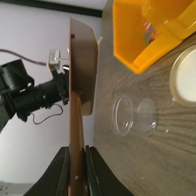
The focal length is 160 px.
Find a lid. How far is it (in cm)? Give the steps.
Pixel: (192, 75)
Edge pixels: (187, 48), (187, 106)
Span in the image = 106 - 48 = 58 px
Physical span ~ 8.7 cm
Depth = focal length * physical span / span in the image = 160 * 8.7 / 58 = 24.0 cm
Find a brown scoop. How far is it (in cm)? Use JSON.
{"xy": [82, 61], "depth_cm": 12.6}
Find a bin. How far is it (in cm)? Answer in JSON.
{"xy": [129, 41], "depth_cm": 34.4}
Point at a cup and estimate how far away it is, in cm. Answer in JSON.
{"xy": [123, 115], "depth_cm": 44.5}
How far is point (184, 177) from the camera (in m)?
0.229
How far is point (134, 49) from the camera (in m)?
0.340
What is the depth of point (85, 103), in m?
0.147
